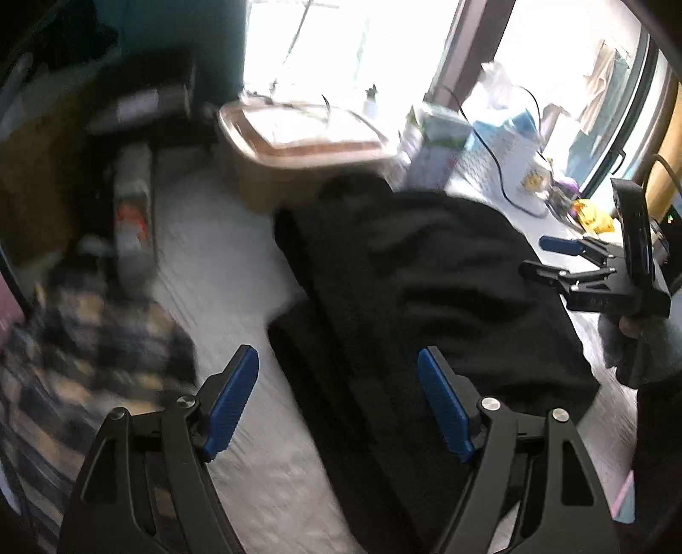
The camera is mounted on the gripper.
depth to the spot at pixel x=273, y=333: 15.2 cm.
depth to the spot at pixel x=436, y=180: 27.3 cm.
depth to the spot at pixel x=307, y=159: 18.3 cm.
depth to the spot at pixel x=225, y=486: 9.8 cm.
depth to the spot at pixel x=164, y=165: 23.5 cm.
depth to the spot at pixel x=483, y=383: 13.9 cm.
